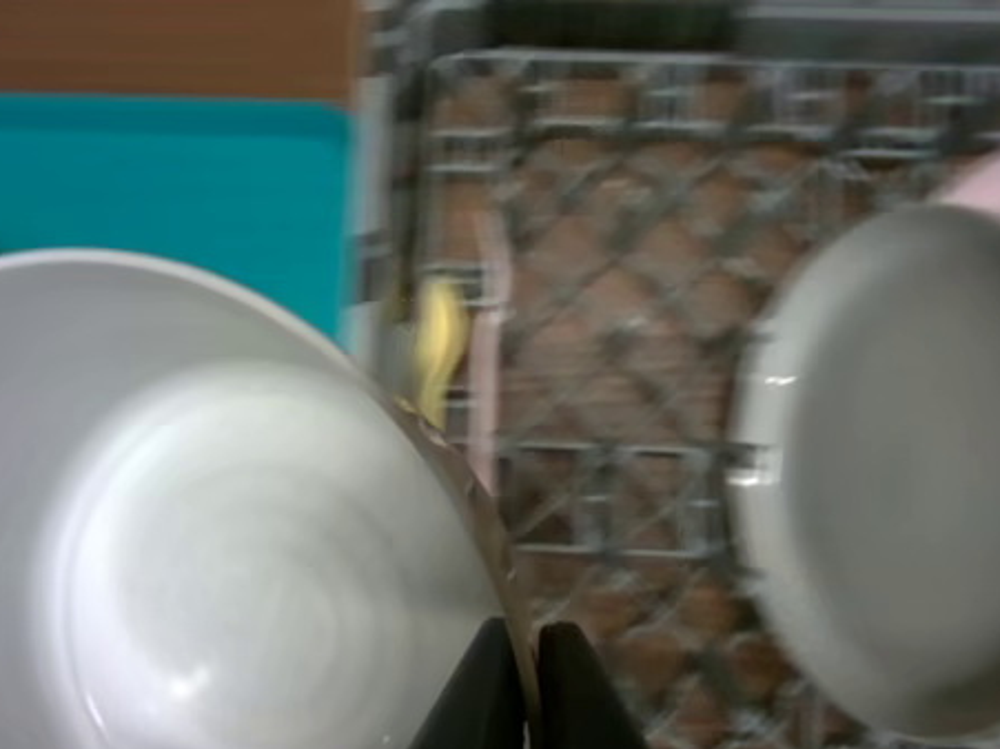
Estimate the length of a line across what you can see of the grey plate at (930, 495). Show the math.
Real size: about 17.9 cm
Edges: (923, 207), (935, 738)
Size in the image = sqrt((935 - 923)^2 + (738 - 207)^2) = 531 px
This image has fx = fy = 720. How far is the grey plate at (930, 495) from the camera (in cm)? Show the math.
Distance from the camera = focal length * real size / size in the image = 720 * 17.9 / 531 = 24.3 cm
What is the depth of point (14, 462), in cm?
12.5
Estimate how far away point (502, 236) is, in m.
0.379
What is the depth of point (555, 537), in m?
0.367
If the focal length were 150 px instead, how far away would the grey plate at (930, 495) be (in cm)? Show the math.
Distance from the camera = focal length * real size / size in the image = 150 * 17.9 / 531 = 5.1 cm
